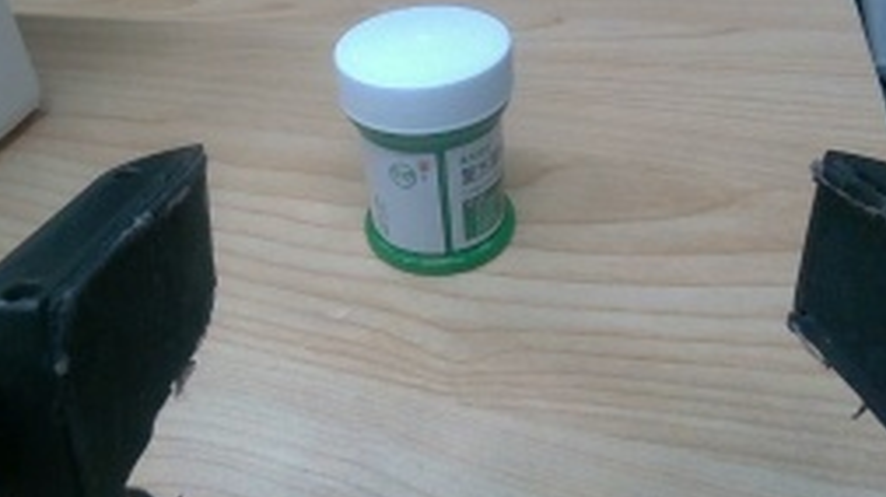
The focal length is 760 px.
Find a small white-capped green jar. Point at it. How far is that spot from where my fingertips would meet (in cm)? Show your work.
Where the fingertips would meet: at (489, 201), depth ≈ 11.2 cm
Small white-capped green jar: at (421, 61), depth ≈ 16.5 cm
Forward = object depth - fingertip depth = 16.5 - 11.2 = 5.3 cm
Right of the fingertips ≈ -1.0 cm
Down from the fingertips ≈ -2.7 cm
Straight-line distance = √(forward² + right² + down²) = √(5.3² + (-1.0)² + (-2.7)²) = 6.0 cm
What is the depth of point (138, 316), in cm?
7.7
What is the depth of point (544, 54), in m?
0.275
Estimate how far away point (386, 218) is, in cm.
18.6
